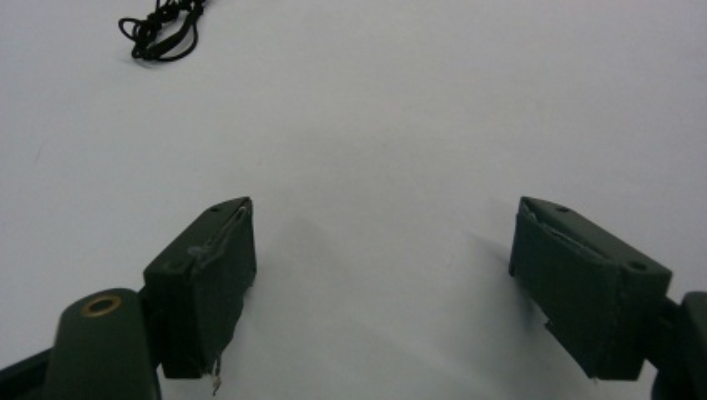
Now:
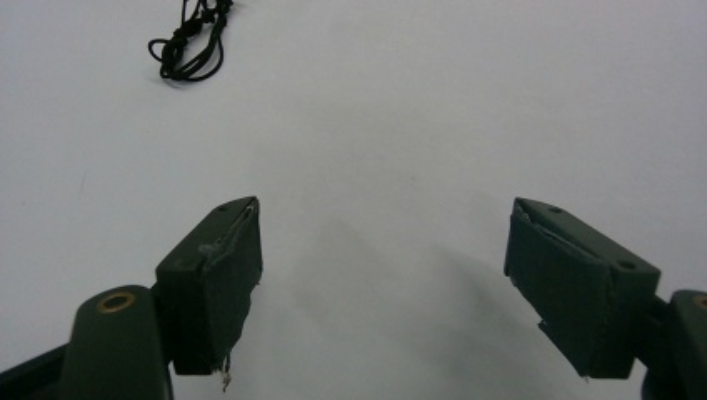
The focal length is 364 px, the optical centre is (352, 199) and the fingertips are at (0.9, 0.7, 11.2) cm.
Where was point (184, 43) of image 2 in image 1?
[158, 27]
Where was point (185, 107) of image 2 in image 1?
[155, 84]
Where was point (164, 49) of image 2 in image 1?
[135, 28]
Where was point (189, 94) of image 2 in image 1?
[160, 74]
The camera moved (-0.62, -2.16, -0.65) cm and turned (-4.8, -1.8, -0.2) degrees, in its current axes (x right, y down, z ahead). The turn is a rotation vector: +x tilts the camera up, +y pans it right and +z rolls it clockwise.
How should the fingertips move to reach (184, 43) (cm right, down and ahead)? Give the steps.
Match in image 1: (158, 27)
Lens distortion: small
With the camera's turn undone = (158, 27) rotated by (4.8, 1.8, 0.2) degrees = (165, -9)
Disparity in y = -9 - 43 = -52 px
Pixels from centre = -9 - 199 = -208 px
Depth = (focal length × move down - pixels from centre × move ahead) / disparity = (364 × (-2.16) - (-208) × (-0.65)) / (-52) = (-786.24 - 135.2) / (-52) = -921.44 / (-52) = 17.7 cm
Right of the camera ≈ -8.3 cm
Down from the camera ≈ -7.7 cm
Offset = (right, down, depth) - fingertips = (-8.3, -7.7, 17.7) - (0.9, 0.7, 11.2) = (-9.2, -8.4, 6.5) cm
Between the fingers? no
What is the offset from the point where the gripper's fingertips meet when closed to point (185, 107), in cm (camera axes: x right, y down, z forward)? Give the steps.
Match in image 1: (155, 84)
Lens distortion: small
With the camera's turn undone = (155, 84) rotated by (4.8, 1.8, 0.2) degrees = (164, 51)
Disparity in y = 51 - 107 = -56 px
Pixels from centre = 51 - 199 = -148 px
Depth = (focal length × move down - pixels from centre × move ahead) / disparity = (364 × (-2.16) - (-148) × (-0.65)) / (-56) = (-786.24 - 96.2) / (-56) = -882.44 / (-56) = 15.8 cm
Right of the camera = (x - centre x) × depth / focal length = (185 - 352) × 15.8 / 364 = -7.2 cm
Down from the camera = (y - centre y) × depth / focal length = (107 - 199) × 15.8 / 364 = -4.0 cm
Offset = (right, down, depth) - fingertips = (-7.2, -4.0, 15.8) - (0.9, 0.7, 11.2) = (-8.1, -4.7, 4.6) cm
Between the fingers? no
